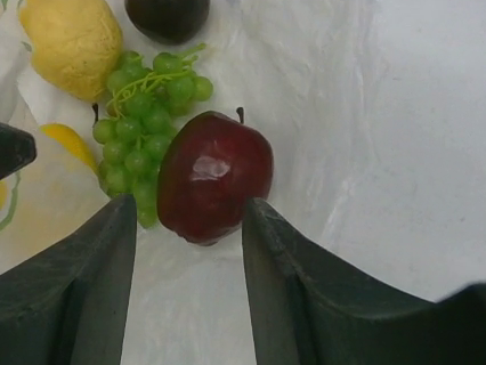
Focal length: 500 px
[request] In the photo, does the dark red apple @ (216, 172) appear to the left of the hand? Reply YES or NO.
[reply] NO
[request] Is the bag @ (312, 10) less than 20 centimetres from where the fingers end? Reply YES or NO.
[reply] NO
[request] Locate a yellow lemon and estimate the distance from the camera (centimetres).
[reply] (72, 39), 33.9 centimetres
